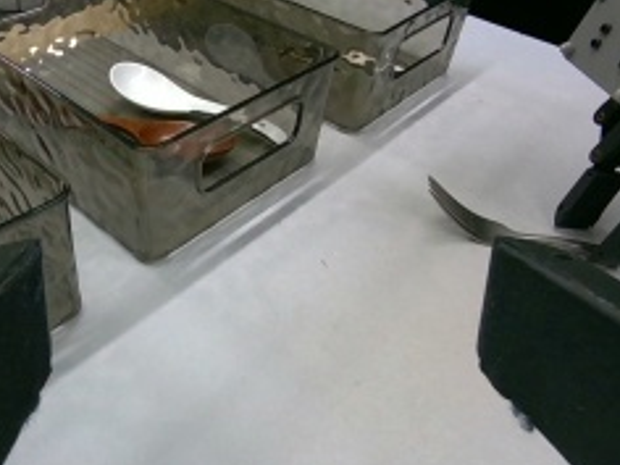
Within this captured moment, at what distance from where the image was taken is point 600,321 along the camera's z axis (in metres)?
0.076

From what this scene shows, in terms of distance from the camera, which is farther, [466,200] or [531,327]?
[466,200]

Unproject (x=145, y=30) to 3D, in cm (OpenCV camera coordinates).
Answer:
(-13.2, -16.3, 44.2)

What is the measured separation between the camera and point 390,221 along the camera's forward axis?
0.355 meters

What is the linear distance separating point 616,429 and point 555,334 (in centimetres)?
1.3

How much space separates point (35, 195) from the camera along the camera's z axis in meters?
0.249

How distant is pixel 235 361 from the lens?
26.5 centimetres

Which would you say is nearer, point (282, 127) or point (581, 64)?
point (581, 64)

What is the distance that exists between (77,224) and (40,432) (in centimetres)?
12.6

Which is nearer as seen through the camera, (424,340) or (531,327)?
(531,327)

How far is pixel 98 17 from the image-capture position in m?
0.465

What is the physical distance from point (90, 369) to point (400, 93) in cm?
31.0

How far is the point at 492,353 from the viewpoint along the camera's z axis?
0.096 m

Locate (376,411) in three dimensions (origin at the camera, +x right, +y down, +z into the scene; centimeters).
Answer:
(2.8, 7.9, 25.9)

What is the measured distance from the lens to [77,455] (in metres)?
0.218

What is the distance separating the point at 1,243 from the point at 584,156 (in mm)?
398

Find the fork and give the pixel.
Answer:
[505,229]

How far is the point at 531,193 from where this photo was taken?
400 mm
